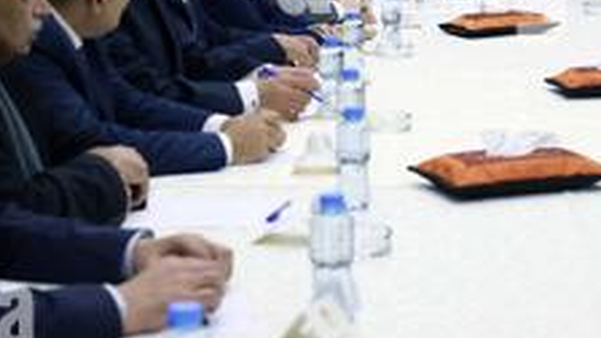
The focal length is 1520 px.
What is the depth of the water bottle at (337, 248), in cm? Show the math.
Edges: (338, 190), (345, 316)
Real size ≈ 17.4 cm
Size in pixels = √((345 − 338)² + (316 − 190)²) = 126 px
Depth = focal length × real size ÷ size in pixels = 1520 × 17.4 ÷ 126 = 209.9 cm
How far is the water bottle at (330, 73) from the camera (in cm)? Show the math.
Edges: (334, 36), (327, 111)
Real size ≈ 20.5 cm
Size in pixels = √((334 − 327)² + (111 − 36)²) = 75 px
Depth = focal length × real size ÷ size in pixels = 1520 × 20.5 ÷ 75 = 415.5 cm
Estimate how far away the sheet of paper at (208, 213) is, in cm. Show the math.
Edges: (134, 213), (275, 211)
Real size ≈ 25.6 cm
Size in pixels = √((275 − 134)² + (213 − 211)²) = 141 px
Depth = focal length × real size ÷ size in pixels = 1520 × 25.6 ÷ 141 = 276.0 cm
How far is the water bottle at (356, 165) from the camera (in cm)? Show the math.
Edges: (353, 106), (353, 211)
Real size ≈ 19.1 cm
Size in pixels = 211 − 106 = 105 px
Depth = focal length × real size ÷ size in pixels = 1520 × 19.1 ÷ 105 = 276.5 cm
